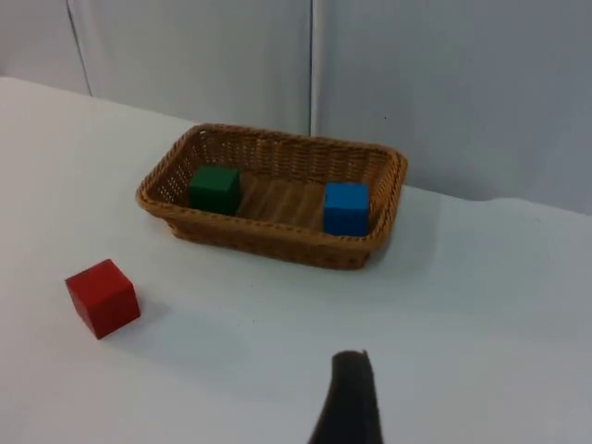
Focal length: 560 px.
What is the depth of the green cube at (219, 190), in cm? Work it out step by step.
True size ≈ 6.3 cm
Opposite edges: (188, 186), (240, 193)
Size in the image = √((240 − 188)² + (193 − 186)²) = 52 px
Distance = focal length × true size / size in the image = 560 × 6.3 / 52 = 67.8 cm
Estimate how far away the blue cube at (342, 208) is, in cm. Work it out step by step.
True size ≈ 4.9 cm
Opposite edges: (324, 208), (368, 210)
Size in the image = √((368 − 324)² + (210 − 208)²) = 44 px
Distance = focal length × true size / size in the image = 560 × 4.9 / 44 = 62.4 cm
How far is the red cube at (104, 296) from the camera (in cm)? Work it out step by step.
True size ≈ 6.5 cm
Opposite edges: (90, 268), (119, 326)
Size in the image = √((119 − 90)² + (326 − 268)²) = 65 px
Distance = focal length × true size / size in the image = 560 × 6.5 / 65 = 56.0 cm
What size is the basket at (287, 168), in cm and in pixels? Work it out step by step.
True size ≈ 29.2 cm
Opposite edges: (150, 173), (395, 213)
Size in the image = √((395 − 150)² + (213 − 173)²) = 248 px
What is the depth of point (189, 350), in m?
0.56
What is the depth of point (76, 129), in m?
0.87
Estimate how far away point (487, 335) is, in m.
0.57
